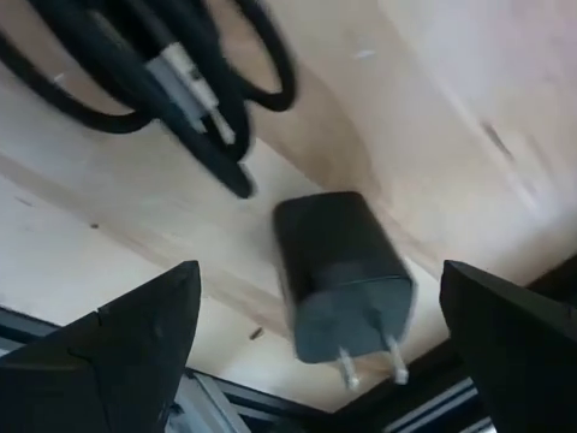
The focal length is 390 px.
Where in the image do you see the black charger plug, and how far from the camera (in inches)? Answer "none" if you can't see it. 339,289, 3.7 in
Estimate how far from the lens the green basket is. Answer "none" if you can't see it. none
How far away does the spot at pixel 112,359 sit from the point where this was shot? 2.5 in.
Guess how far the spot at pixel 307,393 is from the lens. 7.9 in.
